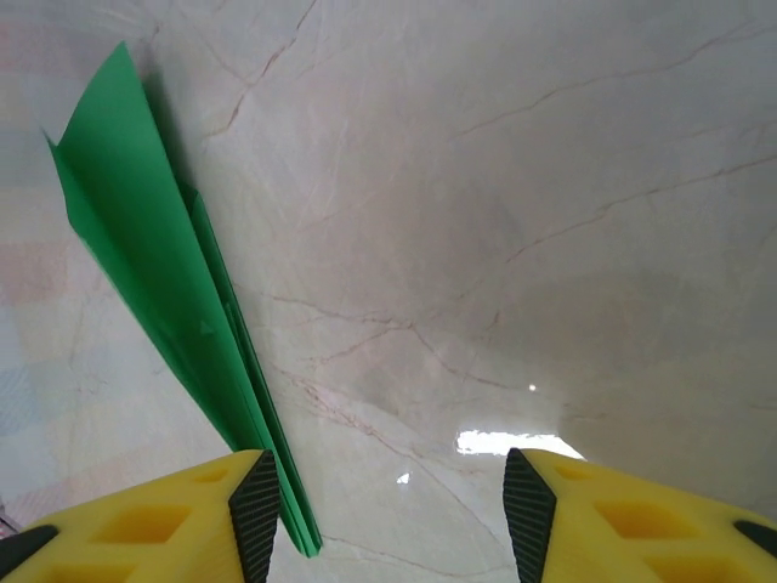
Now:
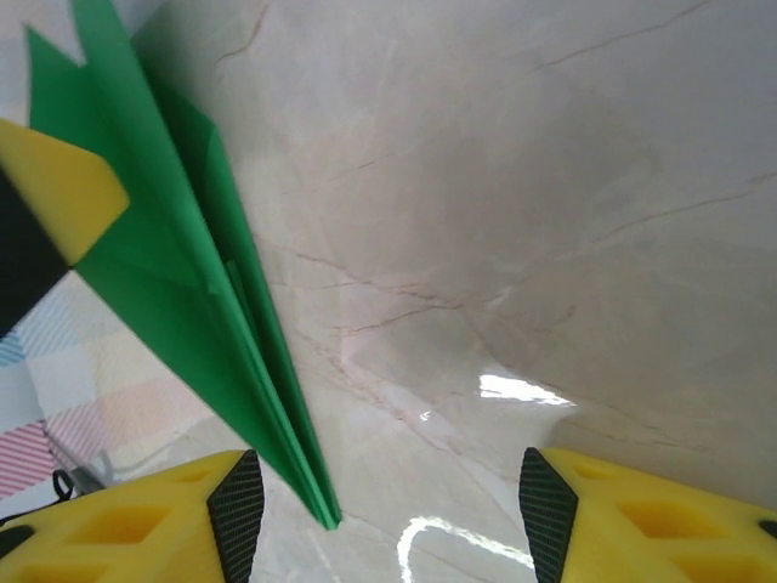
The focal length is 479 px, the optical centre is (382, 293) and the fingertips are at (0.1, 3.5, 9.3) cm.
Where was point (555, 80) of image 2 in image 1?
[466, 146]
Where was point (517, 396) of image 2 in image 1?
[464, 396]
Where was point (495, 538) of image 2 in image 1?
[463, 536]
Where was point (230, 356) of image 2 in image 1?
[213, 396]
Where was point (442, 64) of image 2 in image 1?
[385, 136]
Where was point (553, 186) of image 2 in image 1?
[472, 222]
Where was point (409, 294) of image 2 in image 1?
[371, 320]
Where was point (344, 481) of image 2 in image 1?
[323, 504]
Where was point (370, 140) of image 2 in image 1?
[332, 196]
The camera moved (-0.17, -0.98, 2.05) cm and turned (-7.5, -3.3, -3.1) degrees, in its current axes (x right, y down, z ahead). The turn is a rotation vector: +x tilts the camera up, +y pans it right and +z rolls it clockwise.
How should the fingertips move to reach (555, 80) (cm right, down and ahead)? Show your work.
In image 1: (466, 146)
Lens distortion: small
Corrected for the turn = (466, 146) rotated by (7.5, 3.3, 3.1) degrees = (510, 78)
Disparity in x = 510 - 555 = -45 px
Pixels from centre = 510 - 382 = 128 px
Depth = (focal length * move right - pixels from centre * move ahead) / disparity = (479 * (-0.17) - 128 * 2.05) / (-45) = (-81.43 - 262.4) / (-45) = -343.83 / (-45) = 7.6 cm
Right of the camera = (x - centre x) * depth / focal length = (555 - 382) * 7.6 / 479 = 2.7 cm
Down from the camera = (y - centre y) * depth / focal length = (80 - 293) * 7.6 / 479 = -3.4 cm
From the fingertips = (right, down, depth) - fingertips = (2.7, -3.4, 7.6) - (0.1, 3.5, 9.3) = (2.6, -6.9, -1.7) cm
Would closing now pinch that exact spot? no
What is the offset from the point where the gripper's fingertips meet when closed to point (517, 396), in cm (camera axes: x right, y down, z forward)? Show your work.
In image 1: (464, 396)
Lens distortion: small
Corrected for the turn = (464, 396) rotated by (7.5, 3.3, 3.1) degrees = (487, 338)
Disparity in y = 338 - 396 = -58 px
Pixels from centre = 338 - 293 = 45 px
Depth = (focal length * move down - pixels from centre * move ahead) / disparity = (479 * (-0.98) - 45 * 2.05) / (-58) = (-469.42 - 92.25) / (-58) = -561.67 / (-58) = 9.7 cm
Right of the camera = (x - centre x) * depth / focal length = (517 - 382) * 9.7 / 479 = 2.7 cm
Down from the camera = (y - centre y) * depth / focal length = (396 - 293) * 9.7 / 479 = 2.1 cm
From the fingertips = (right, down, depth) - fingertips = (2.7, 2.1, 9.7) - (0.1, 3.5, 9.3) = (2.6, -1.4, 0.4) cm
Would closing now pinch that exact spot? maybe
